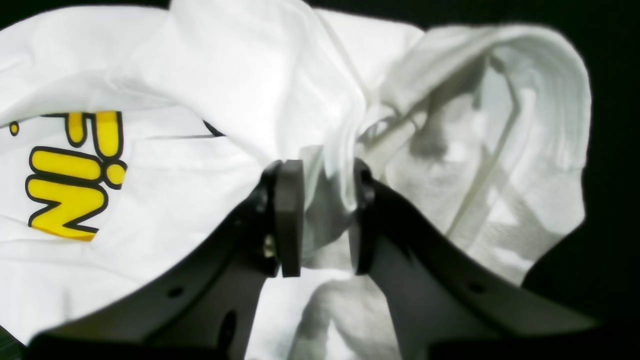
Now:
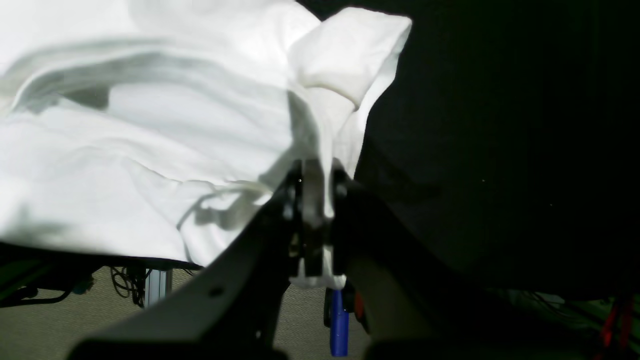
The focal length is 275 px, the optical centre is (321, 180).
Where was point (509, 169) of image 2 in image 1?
out of view
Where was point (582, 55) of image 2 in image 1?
out of view
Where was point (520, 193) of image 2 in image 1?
out of view
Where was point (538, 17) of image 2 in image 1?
out of view
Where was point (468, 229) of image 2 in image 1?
out of view
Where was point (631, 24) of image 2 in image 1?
out of view
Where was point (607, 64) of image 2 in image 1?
out of view
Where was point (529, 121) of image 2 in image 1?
out of view
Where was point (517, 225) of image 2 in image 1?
out of view
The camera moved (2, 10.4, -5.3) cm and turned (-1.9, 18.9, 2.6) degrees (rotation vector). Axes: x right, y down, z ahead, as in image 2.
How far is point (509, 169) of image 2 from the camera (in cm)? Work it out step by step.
In image 1: out of view, so can't triangulate
Depth ≈ 27.5 cm
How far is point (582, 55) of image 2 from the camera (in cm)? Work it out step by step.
In image 1: out of view, so can't triangulate
Depth ≈ 27.5 cm
